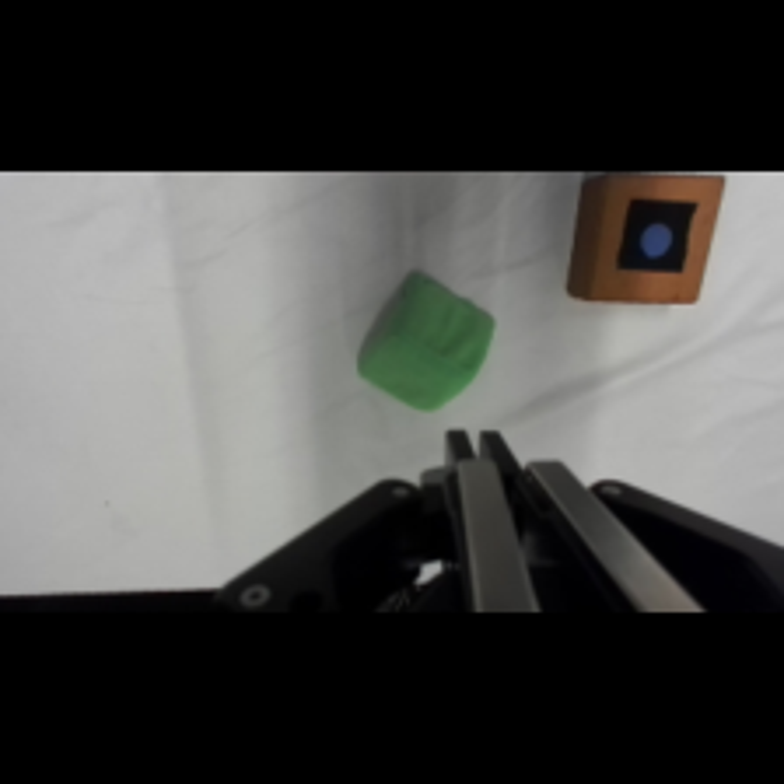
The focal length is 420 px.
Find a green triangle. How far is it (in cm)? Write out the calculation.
Position in the image: (428, 341)
Opposite edges: (395, 398), (456, 296)
Span in pixels = √((456 − 395)² + (398 − 296)²) = 119 px
Real span ≈ 9.8 cm
Distance = focal length × real span / span in pixels = 420 × 9.8 / 119 = 34.6 cm
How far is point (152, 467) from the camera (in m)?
0.394
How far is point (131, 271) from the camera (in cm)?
34.3
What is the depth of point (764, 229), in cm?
35.1
